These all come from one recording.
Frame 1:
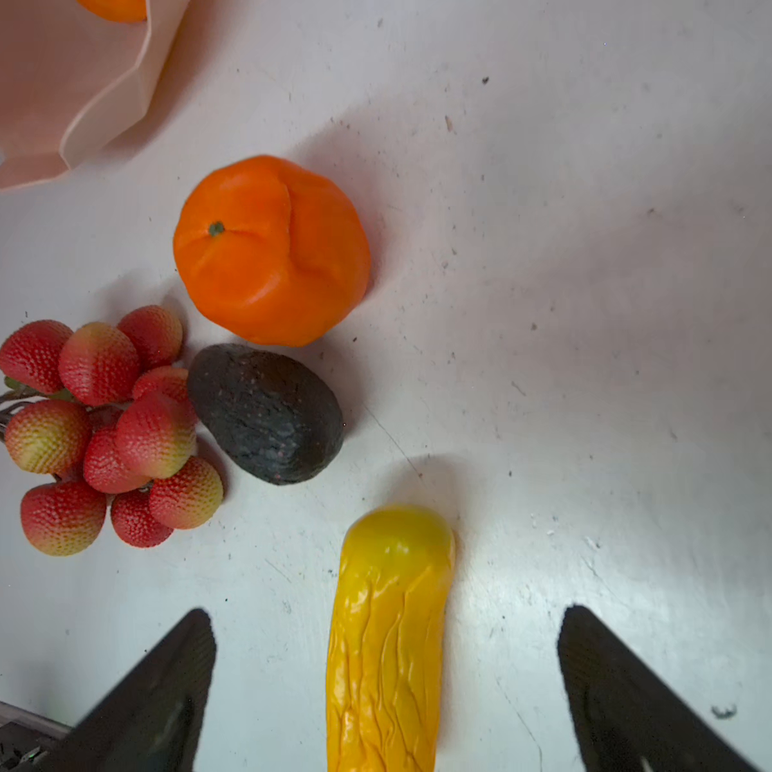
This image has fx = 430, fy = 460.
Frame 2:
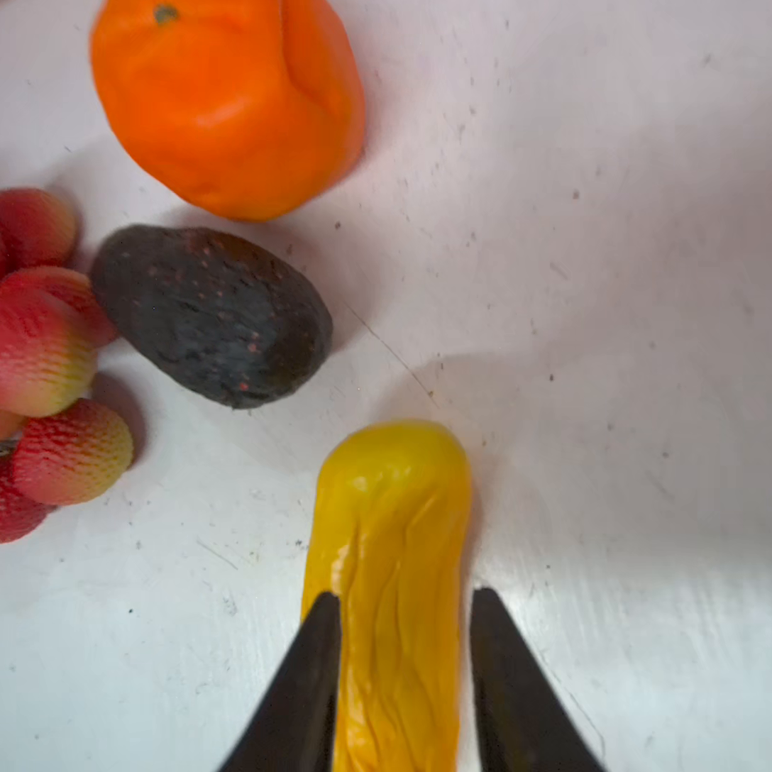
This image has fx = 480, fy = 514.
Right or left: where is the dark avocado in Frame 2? left
